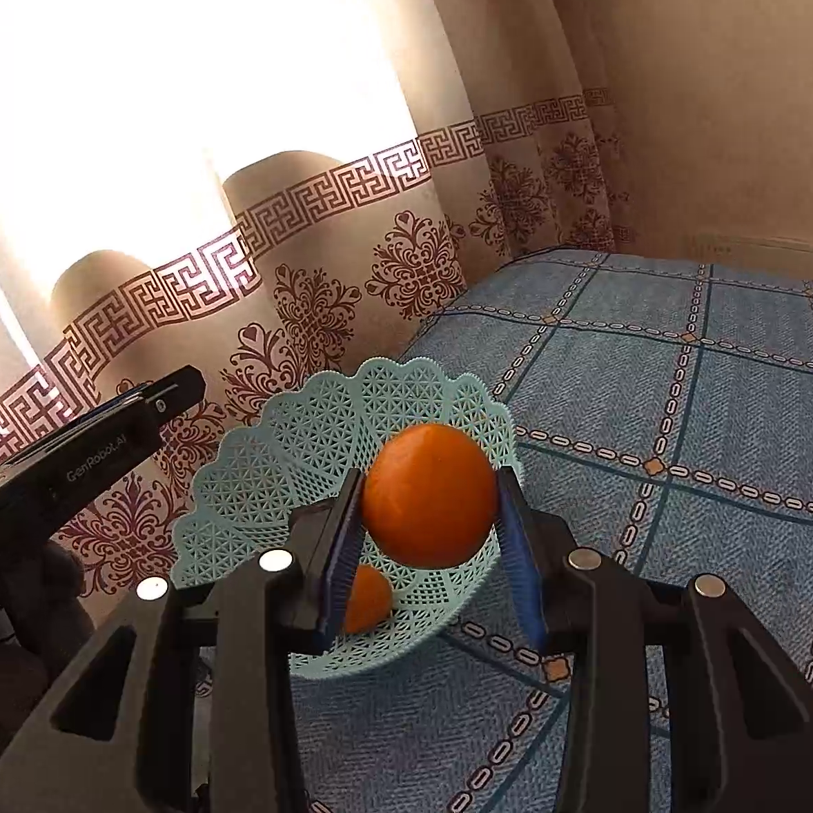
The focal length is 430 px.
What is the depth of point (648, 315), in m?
0.335
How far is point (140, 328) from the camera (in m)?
0.307
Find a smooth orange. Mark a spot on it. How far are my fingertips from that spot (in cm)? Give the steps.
Where the fingertips would meet: pixel (433, 488), depth ≈ 12.9 cm
Smooth orange: pixel (432, 500), depth ≈ 10.0 cm
Forward = object depth − fingertip depth = 10.0 − 12.9 = -2.9 cm
Right of the fingertips ≈ 0.0 cm
Down from the fingertips ≈ -0.6 cm
Distance = √(forward² + right² + down²) = √((-2.9)² + 0.0² + (-0.6)²) = 3.0 cm
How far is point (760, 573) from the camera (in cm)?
15.0
